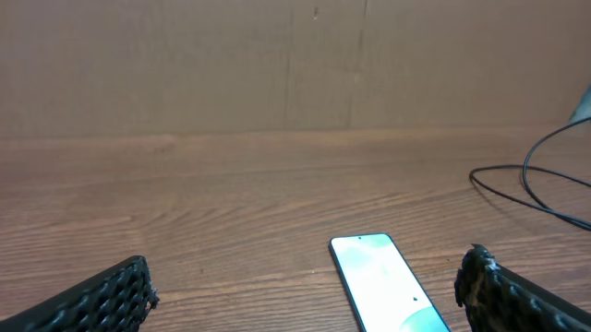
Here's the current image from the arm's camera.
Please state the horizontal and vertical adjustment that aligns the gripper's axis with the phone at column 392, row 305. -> Right by 90 mm, down by 166 mm.
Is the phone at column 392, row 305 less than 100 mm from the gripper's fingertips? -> Nope.
